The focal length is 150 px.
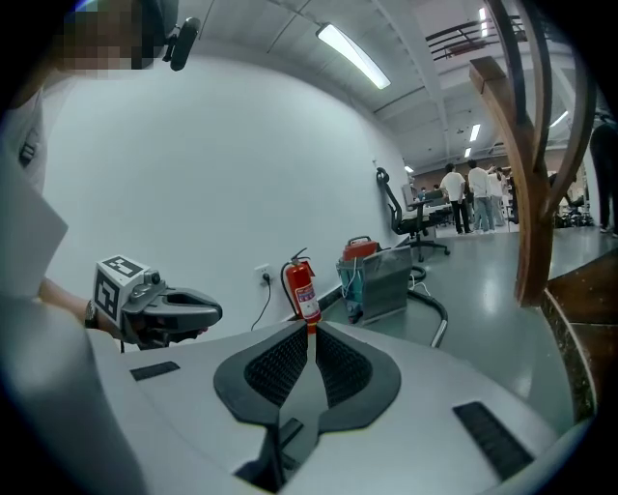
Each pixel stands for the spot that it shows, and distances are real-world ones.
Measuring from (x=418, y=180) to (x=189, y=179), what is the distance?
271.80 inches

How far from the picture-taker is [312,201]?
1.01 meters

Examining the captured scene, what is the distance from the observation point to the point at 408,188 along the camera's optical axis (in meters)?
2.30

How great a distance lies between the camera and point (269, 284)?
0.79 meters

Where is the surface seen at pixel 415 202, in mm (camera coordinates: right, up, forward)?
(1106, 504, 1317)

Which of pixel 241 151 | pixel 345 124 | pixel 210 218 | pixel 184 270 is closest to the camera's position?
pixel 184 270

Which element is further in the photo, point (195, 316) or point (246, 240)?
point (246, 240)

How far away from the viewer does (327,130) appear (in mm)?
1184

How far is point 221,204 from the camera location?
649mm

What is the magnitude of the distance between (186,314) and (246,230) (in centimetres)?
63.3

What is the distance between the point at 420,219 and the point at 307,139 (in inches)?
53.36

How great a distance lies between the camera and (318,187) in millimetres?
1056

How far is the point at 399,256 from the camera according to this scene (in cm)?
65.8

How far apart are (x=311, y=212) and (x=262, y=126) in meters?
0.69

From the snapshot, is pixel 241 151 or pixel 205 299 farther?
pixel 241 151

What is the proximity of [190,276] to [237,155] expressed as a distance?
0.69 metres

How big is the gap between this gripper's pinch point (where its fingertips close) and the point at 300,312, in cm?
76.2

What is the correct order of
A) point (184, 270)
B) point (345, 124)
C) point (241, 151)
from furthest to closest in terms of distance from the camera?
point (345, 124), point (241, 151), point (184, 270)

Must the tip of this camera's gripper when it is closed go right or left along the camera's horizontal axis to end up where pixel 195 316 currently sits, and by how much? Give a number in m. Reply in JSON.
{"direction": "left", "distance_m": 0.151}

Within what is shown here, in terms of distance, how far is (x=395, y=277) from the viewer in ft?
2.20

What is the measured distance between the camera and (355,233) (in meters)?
1.32

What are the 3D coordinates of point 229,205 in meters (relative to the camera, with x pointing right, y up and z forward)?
(-0.418, 0.228, 0.672)

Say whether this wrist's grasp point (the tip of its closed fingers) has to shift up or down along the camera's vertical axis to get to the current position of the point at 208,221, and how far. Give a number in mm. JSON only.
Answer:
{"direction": "up", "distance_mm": 188}

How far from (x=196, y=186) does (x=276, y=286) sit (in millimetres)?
679

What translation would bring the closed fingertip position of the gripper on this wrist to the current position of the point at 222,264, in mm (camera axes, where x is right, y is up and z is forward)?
(-425, -17, 540)

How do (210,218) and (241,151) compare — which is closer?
(210,218)

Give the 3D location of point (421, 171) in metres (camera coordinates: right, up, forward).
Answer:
(4.285, 3.055, 4.483)
